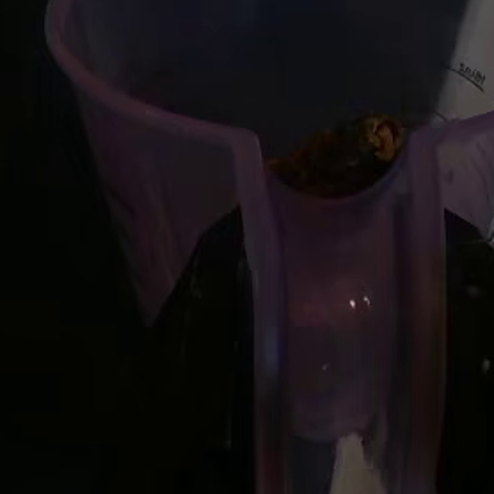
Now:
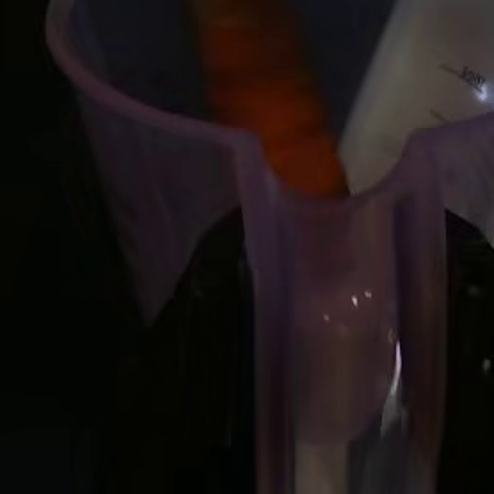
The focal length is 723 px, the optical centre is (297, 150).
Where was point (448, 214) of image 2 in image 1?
on the gripper
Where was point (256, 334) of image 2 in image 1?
on the gripper
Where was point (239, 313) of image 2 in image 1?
on the gripper
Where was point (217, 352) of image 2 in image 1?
on the gripper
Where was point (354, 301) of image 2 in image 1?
moved
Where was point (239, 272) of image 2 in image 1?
on the gripper
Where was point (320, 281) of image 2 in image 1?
moved
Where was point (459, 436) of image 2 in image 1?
on the gripper
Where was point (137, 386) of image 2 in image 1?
on the gripper
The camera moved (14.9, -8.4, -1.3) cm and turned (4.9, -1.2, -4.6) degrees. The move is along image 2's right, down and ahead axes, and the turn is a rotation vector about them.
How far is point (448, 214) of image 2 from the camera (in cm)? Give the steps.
In image 1: it moves with the camera, so can't triangulate
Estimated depth ≈ 9.2 cm
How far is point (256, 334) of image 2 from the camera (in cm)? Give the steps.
In image 1: it moves with the camera, so can't triangulate
Estimated depth ≈ 7.8 cm
